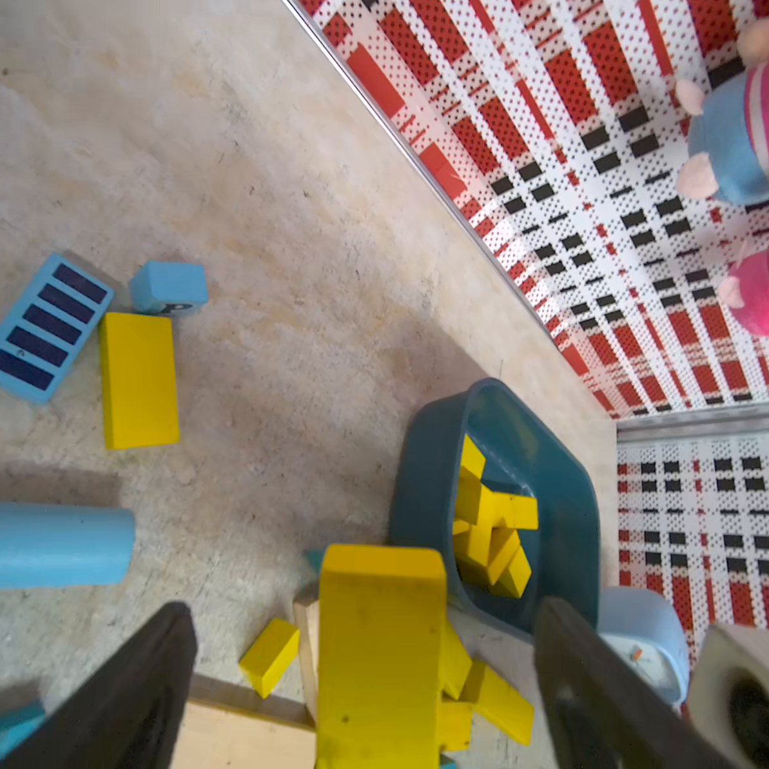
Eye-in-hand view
1. Which way to the teal tub located at (425, 465) from the tool tip, left or right?
right
2. What is the projected distance from the fingertips to the teal tub located at (425, 465) along the approach direction? Say it as you would aloud.
nineteen centimetres
